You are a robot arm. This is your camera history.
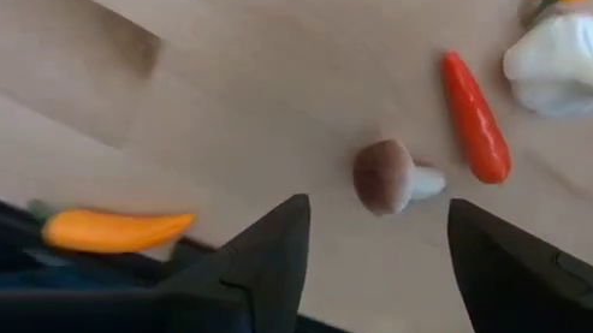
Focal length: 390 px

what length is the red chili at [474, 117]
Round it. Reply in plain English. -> Roughly 0.05 meters at its longest.
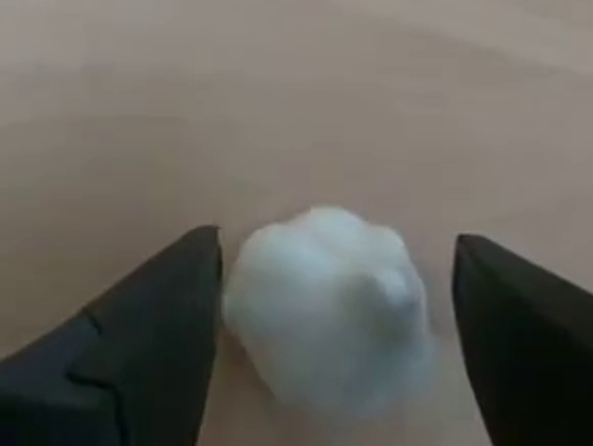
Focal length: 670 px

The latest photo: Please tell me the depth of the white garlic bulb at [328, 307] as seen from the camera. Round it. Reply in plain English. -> The camera is 0.12 meters from the white garlic bulb at [328, 307].
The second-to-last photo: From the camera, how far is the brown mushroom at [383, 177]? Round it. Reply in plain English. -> Somewhere near 0.13 meters.
